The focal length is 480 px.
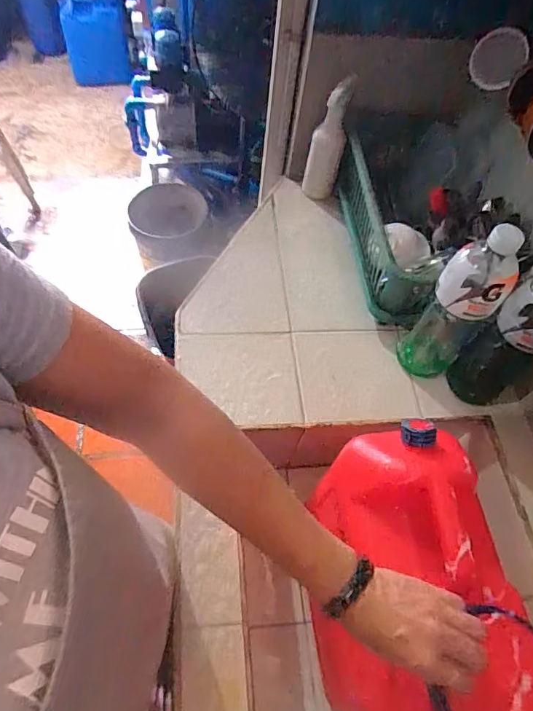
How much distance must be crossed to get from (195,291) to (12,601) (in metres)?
0.701

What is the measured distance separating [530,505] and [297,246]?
2.038 ft

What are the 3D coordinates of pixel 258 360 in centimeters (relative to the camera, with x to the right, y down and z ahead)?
(-1.5, 0.8, 82.0)

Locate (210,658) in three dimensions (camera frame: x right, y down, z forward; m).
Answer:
(-0.070, 0.375, 0.589)

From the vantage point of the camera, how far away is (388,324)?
2.849 ft

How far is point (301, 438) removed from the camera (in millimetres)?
795

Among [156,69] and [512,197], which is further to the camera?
[156,69]

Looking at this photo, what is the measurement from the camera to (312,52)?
0.938 m

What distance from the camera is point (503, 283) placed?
64.0 centimetres

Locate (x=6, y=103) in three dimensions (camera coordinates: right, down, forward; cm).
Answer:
(-124.4, -120.8, 223.7)

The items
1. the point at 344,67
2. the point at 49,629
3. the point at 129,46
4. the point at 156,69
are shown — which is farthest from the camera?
the point at 129,46

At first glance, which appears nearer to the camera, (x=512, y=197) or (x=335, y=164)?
(x=512, y=197)

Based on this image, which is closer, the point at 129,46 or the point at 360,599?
the point at 360,599

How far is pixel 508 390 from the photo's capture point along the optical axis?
30.54 inches

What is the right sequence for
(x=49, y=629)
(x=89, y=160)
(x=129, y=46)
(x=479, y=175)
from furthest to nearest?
(x=89, y=160) > (x=129, y=46) > (x=479, y=175) > (x=49, y=629)

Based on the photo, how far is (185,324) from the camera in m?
0.847

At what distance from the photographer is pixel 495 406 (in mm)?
794

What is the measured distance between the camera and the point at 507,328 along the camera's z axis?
669mm

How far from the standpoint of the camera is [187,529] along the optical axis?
67.4cm

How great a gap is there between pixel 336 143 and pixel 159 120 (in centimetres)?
108.2

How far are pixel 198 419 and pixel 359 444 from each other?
0.266 meters

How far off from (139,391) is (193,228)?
1503 mm

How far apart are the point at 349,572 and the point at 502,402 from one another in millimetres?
497
